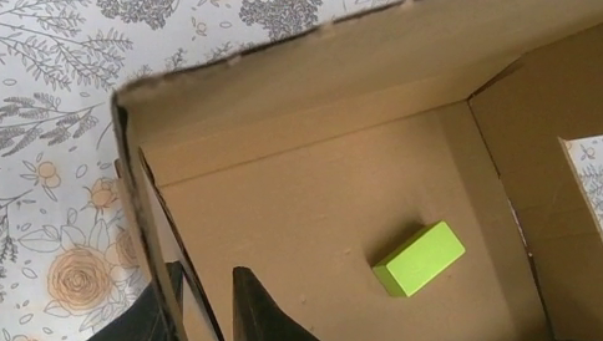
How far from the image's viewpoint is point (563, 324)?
396 mm

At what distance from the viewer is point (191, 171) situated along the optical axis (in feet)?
1.065

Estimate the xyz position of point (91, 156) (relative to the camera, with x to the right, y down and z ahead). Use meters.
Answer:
(-0.134, -0.009, 0.328)

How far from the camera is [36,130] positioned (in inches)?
12.61

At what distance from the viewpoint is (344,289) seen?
0.361 metres

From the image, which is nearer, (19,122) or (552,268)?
(19,122)

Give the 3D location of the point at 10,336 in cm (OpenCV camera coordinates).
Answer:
(-17.6, 10.0, 29.5)

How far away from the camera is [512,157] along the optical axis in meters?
0.392

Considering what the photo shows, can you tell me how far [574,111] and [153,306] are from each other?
0.298 m

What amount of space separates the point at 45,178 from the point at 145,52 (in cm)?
10.5

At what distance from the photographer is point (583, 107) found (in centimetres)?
32.5

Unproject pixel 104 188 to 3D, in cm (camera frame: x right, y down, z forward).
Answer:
(-12.6, 1.1, 32.6)

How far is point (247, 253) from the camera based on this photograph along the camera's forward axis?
1.130 ft

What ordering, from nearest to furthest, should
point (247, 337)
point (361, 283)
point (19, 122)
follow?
point (247, 337), point (19, 122), point (361, 283)

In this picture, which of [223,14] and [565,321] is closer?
[223,14]

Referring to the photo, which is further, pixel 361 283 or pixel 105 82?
pixel 361 283

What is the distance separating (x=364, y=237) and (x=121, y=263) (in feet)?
0.532

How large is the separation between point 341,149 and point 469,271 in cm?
12.4

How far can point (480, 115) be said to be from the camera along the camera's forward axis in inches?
15.87

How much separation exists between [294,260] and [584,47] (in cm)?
20.0

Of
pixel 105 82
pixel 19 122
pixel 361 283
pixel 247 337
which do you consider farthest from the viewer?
pixel 361 283

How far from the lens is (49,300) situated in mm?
305

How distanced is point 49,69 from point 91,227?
0.106 metres
